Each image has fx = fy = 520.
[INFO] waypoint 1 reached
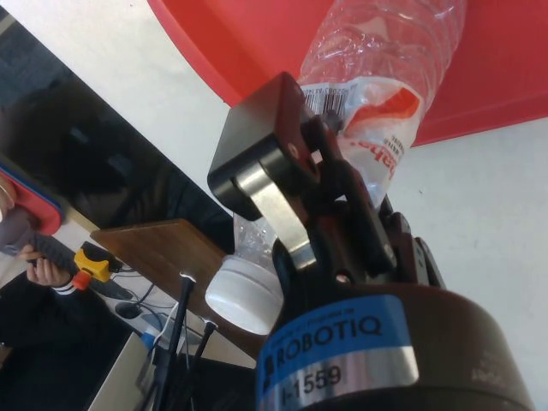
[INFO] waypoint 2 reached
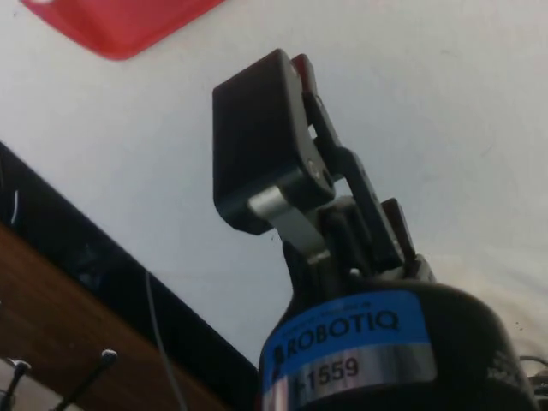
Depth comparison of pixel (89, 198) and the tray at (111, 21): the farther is pixel (89, 198).
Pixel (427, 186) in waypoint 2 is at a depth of 63 cm.
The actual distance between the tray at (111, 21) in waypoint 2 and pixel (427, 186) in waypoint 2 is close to 40 cm.
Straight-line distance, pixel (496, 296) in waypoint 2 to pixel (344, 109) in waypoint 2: 38 cm.
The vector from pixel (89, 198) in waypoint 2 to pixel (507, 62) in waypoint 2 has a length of 55 cm.
